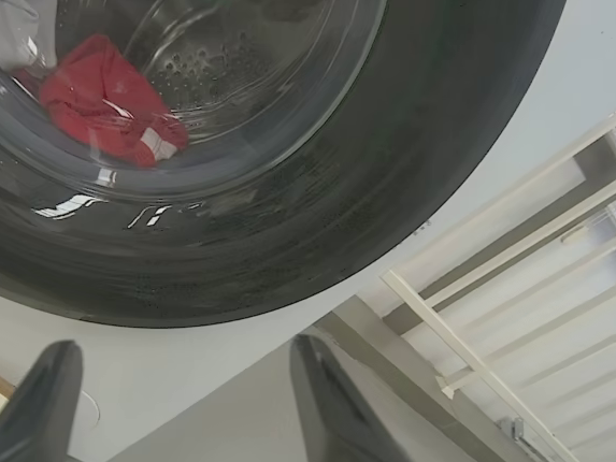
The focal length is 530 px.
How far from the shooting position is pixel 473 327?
1917mm

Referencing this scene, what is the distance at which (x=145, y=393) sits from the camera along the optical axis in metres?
0.514

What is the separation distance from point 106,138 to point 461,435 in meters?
1.826

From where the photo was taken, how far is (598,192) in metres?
1.699

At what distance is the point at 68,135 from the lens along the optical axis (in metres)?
0.422

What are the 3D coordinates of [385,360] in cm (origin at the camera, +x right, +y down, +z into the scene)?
(24.6, 41.9, 171.3)

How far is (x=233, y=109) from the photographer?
44.3 cm

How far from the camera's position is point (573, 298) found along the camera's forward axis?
187.4cm

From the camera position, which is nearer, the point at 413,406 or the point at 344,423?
the point at 344,423

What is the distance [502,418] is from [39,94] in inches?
86.39

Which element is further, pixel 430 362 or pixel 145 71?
pixel 430 362

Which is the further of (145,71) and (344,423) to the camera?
(145,71)

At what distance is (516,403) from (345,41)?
201.4 cm

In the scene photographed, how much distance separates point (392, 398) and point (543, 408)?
0.793 meters

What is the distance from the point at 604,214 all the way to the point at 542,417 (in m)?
0.897

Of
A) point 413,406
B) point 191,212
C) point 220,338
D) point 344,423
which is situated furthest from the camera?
point 413,406

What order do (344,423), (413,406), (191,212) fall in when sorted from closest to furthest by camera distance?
(344,423) < (191,212) < (413,406)

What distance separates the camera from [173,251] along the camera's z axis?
38.7 cm

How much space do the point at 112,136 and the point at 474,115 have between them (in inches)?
10.76

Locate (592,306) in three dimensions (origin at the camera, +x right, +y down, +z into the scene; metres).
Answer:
(0.906, 0.254, 1.849)

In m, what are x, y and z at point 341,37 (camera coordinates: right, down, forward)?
(0.020, -0.129, 0.380)

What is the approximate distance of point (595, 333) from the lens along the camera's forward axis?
6.400 ft

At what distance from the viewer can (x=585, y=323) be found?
1.914 meters
